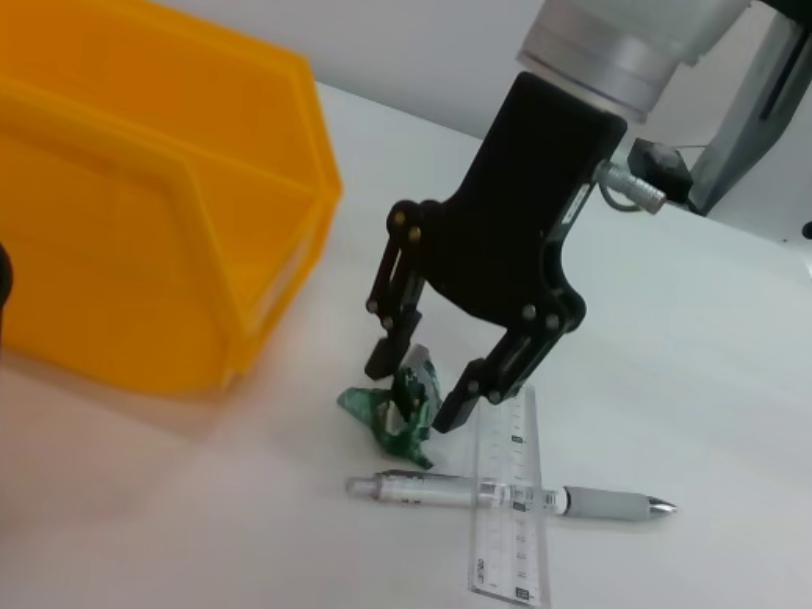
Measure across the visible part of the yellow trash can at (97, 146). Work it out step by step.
Real size ≈ 16.9 cm
Edge pixels: (24, 351), (148, 3)
Size in the image = √((148 − 24)² + (351 − 3)²) = 369 px
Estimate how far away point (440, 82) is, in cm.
76.6
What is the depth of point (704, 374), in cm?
54.1
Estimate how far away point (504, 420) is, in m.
0.45
